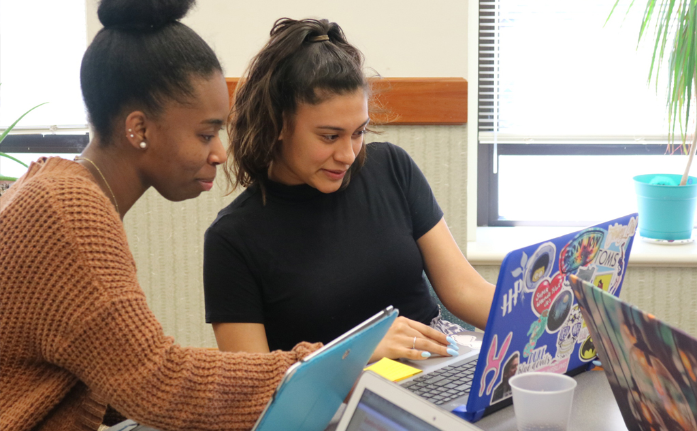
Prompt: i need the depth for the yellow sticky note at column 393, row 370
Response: 1.37 m.

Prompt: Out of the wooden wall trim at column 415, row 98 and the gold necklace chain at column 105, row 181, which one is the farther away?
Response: The wooden wall trim is more distant.

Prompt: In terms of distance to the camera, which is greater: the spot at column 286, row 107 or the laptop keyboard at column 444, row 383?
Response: The more distant is the spot at column 286, row 107.

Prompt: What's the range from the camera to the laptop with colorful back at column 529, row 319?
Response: It's about 1.24 m away.

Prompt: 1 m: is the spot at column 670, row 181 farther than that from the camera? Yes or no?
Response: yes

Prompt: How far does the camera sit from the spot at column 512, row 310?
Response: Looks like 1.20 m.

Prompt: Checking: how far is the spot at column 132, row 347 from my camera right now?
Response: 1.13 m or so.

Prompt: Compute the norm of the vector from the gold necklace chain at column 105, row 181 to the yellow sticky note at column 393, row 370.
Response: Somewhere around 0.46 m.

